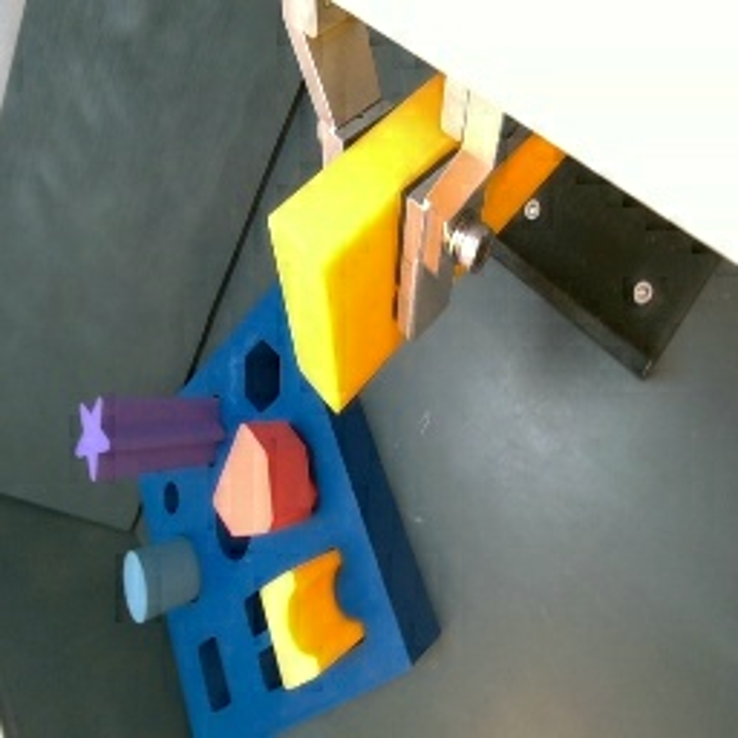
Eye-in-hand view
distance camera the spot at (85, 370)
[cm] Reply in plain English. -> In camera coordinates, the spot at (85, 370) has a depth of 45.8 cm.
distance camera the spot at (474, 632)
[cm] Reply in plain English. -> In camera coordinates, the spot at (474, 632) has a depth of 31.5 cm.
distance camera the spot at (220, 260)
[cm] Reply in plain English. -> In camera coordinates, the spot at (220, 260) has a depth of 44.4 cm.
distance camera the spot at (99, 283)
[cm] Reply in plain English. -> In camera coordinates, the spot at (99, 283) has a depth of 43.3 cm.
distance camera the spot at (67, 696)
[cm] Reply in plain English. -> In camera coordinates, the spot at (67, 696) has a depth of 40.4 cm.
